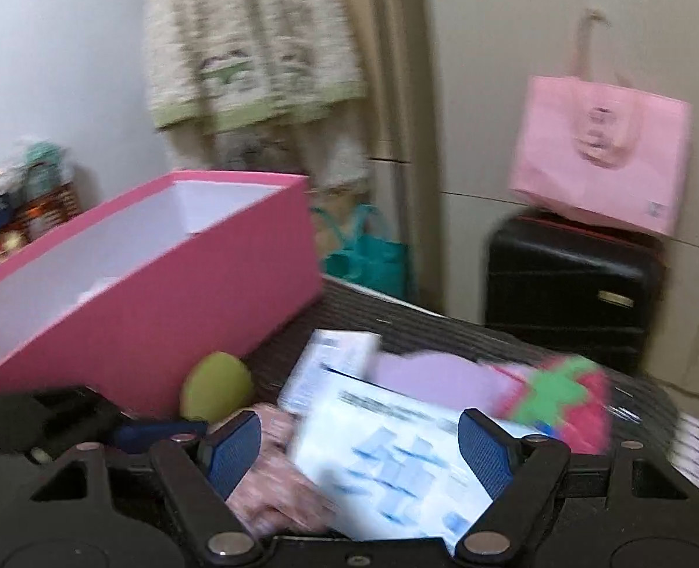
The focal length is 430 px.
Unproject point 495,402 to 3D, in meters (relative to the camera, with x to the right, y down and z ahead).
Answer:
(0.079, 0.063, 0.219)

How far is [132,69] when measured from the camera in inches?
50.63

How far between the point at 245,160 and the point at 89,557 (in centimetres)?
162.9

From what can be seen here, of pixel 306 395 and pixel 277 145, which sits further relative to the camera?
pixel 277 145

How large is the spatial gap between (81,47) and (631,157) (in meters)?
1.618

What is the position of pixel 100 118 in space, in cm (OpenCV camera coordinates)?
(-87.2, -60.4, 127.2)

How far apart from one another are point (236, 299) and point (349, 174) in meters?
1.031

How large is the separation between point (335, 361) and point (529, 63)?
2.656ft

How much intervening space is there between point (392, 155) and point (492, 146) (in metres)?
0.391

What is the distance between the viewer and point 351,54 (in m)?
1.035

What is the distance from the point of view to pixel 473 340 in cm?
30.9

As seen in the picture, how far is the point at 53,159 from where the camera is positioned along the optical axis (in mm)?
1108

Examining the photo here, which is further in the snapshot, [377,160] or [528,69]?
[377,160]

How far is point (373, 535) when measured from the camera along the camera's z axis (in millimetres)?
166

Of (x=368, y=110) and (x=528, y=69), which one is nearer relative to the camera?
(x=528, y=69)

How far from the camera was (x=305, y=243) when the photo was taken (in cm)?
36.7

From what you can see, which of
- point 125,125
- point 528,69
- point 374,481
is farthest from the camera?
point 125,125

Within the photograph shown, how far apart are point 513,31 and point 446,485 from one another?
2.980ft

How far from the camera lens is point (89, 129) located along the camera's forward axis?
4.119ft

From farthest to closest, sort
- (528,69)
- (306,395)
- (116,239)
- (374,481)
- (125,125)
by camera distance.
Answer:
(125,125)
(528,69)
(116,239)
(306,395)
(374,481)

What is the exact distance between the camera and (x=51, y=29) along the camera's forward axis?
1.022 metres

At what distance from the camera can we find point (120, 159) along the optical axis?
137.2cm

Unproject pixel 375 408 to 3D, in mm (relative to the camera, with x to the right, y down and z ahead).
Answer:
(13, 60, 204)
